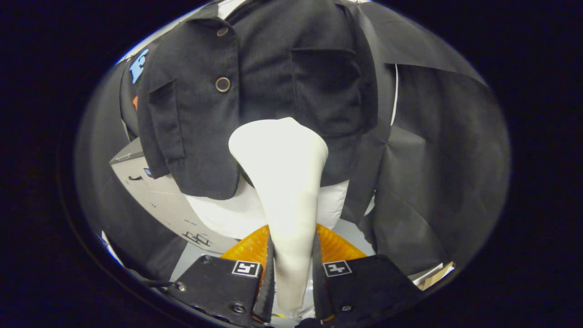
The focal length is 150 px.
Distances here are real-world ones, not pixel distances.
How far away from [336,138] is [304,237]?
0.524ft

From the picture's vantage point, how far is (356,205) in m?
1.000

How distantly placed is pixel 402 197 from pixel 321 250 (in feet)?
2.662

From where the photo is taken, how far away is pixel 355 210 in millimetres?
1039

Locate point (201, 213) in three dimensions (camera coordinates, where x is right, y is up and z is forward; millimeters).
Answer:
(-205, -120, 254)

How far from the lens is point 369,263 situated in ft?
0.193

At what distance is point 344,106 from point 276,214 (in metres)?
0.182

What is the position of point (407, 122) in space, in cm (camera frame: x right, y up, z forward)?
(55.1, 24.6, 53.2)

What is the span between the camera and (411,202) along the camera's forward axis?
22.97 inches

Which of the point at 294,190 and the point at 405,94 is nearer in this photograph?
the point at 294,190

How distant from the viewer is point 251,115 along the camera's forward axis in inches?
6.97

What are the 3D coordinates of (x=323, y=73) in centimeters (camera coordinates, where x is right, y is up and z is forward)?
(3.7, 14.2, 15.5)

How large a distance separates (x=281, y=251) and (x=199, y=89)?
24.2cm

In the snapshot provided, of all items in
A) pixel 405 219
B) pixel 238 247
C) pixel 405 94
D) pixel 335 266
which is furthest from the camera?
pixel 405 219

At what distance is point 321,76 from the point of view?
0.158m

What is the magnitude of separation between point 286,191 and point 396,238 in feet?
3.260

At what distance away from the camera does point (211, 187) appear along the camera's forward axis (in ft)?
0.660

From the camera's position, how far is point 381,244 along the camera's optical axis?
771 mm

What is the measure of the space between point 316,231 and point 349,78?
0.729ft

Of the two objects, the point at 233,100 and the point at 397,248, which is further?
the point at 397,248

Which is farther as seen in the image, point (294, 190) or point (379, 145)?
point (379, 145)

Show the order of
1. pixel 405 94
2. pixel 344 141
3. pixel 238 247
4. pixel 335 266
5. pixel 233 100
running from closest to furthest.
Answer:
pixel 335 266 < pixel 238 247 < pixel 233 100 < pixel 344 141 < pixel 405 94

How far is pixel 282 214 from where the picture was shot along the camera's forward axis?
11.2 cm
